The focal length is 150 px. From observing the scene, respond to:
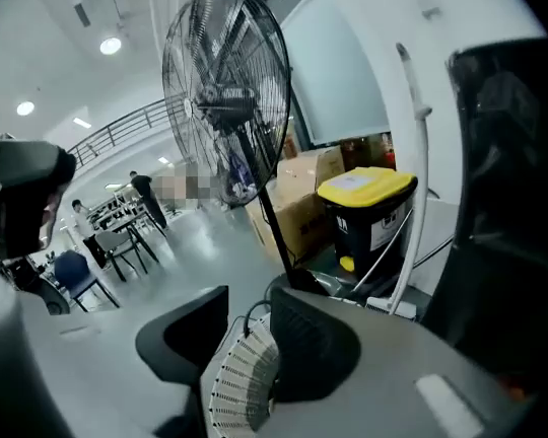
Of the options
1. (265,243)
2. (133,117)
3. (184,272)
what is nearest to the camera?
(265,243)

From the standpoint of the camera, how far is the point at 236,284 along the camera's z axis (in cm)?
114.1

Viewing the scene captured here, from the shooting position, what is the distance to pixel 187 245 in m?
2.111

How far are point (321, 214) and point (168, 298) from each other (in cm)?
150.0

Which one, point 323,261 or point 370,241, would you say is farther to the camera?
point 323,261

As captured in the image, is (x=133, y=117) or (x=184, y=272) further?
(x=133, y=117)

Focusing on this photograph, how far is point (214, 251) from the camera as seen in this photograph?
171.0 centimetres

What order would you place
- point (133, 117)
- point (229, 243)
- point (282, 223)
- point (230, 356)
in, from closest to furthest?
point (230, 356) < point (282, 223) < point (229, 243) < point (133, 117)

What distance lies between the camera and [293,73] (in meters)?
1.111

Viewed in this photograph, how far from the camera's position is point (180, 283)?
131.8 centimetres

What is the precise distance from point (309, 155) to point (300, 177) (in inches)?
7.08

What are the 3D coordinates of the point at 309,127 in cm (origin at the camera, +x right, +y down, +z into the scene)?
(36.2, -89.0, 136.9)

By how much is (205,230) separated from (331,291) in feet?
7.517

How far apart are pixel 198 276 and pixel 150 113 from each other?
4713 millimetres

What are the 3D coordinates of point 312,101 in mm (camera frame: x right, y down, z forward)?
(373, -1047, 1183)

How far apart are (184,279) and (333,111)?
2092 mm

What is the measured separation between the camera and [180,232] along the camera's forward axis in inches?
110.02

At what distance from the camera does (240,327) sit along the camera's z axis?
2.546 feet

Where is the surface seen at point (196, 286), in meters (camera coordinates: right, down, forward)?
(-0.691, 0.626, 1.229)

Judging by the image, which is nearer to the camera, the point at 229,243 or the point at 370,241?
the point at 370,241

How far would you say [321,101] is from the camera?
111.7cm

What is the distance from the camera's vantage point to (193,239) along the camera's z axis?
225.1cm

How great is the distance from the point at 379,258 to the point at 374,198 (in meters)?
0.291
